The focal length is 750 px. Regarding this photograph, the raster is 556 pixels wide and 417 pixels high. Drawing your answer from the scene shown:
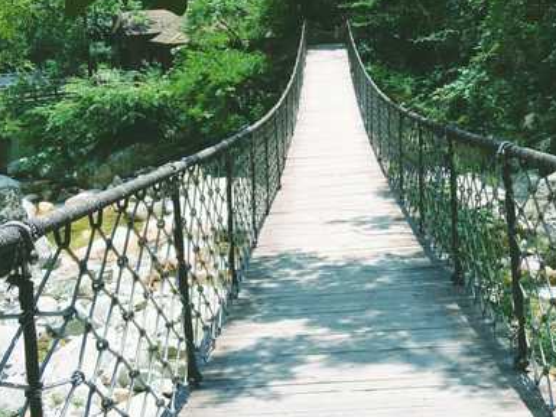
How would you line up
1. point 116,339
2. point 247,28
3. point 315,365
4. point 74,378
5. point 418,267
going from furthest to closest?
1. point 247,28
2. point 116,339
3. point 418,267
4. point 315,365
5. point 74,378

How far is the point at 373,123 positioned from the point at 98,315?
5.11 meters

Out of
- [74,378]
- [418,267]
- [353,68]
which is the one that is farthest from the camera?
[353,68]

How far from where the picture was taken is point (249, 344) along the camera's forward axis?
384cm

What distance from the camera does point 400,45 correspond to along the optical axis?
20602 millimetres

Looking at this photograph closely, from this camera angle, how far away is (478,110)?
11.8 m

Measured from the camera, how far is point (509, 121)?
11.5 meters

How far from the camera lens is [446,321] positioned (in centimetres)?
393

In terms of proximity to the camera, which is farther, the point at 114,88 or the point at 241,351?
the point at 114,88

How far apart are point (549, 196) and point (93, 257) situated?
344 inches

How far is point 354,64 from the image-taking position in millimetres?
17047

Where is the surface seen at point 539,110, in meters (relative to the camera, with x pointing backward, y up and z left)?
(-11.27, 1.51, -4.02)

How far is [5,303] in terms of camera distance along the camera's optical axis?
31.3 feet

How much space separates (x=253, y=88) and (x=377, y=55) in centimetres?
391

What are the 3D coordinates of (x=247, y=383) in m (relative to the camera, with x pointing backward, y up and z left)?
(-3.31, -0.76, 0.13)

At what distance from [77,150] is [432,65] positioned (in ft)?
30.8

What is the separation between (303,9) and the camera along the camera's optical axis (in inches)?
991

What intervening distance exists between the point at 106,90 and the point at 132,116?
831 mm

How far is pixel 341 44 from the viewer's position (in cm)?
2472

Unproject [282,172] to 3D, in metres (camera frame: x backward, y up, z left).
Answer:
(-9.20, 0.44, -0.06)

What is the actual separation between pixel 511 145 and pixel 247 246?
296 cm

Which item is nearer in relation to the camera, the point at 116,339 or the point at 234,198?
the point at 234,198

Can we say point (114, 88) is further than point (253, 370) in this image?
Yes
